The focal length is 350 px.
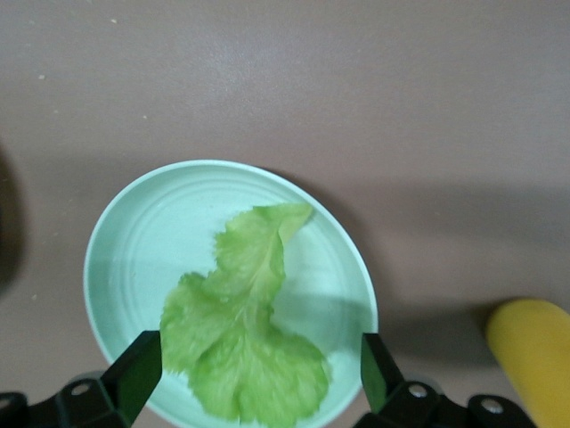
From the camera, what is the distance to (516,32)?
0.177 m

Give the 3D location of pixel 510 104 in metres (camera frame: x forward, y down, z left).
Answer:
(0.185, -0.060, -0.121)

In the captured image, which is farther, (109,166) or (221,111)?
(109,166)

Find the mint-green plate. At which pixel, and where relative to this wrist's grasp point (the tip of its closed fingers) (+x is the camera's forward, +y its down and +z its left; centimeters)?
(143, 241), offset (7.8, -4.2, 9.0)

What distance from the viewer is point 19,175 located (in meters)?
0.263

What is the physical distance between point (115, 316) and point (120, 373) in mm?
157

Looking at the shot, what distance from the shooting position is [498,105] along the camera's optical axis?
18.6 centimetres

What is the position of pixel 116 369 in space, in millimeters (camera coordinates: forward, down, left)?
(118, 53, 59)

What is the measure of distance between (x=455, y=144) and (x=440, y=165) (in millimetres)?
14

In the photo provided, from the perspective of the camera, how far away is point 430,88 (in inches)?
7.53

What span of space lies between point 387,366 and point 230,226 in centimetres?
13.5

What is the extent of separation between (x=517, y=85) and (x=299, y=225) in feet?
0.462

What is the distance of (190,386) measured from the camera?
255mm

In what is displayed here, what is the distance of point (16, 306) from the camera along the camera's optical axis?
0.970 ft

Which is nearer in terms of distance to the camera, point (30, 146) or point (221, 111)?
point (221, 111)

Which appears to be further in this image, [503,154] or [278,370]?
[278,370]

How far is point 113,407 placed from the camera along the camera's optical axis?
0.103m

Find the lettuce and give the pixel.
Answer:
(249,338)

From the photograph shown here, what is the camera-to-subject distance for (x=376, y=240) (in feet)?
0.711
